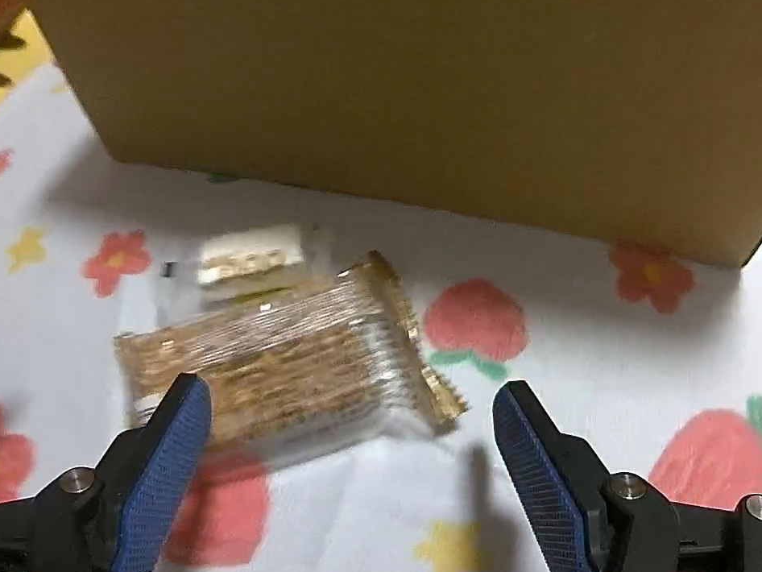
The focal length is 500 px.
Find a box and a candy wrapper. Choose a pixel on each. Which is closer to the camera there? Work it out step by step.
Box: at (564, 34), depth ≈ 11.2 cm
Candy wrapper: at (313, 368), depth ≈ 13.3 cm
Comparison: 11.2 < 13.3
Closer: box
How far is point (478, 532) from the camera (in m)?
0.117
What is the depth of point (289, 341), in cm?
13.9
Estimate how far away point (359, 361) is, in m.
0.135
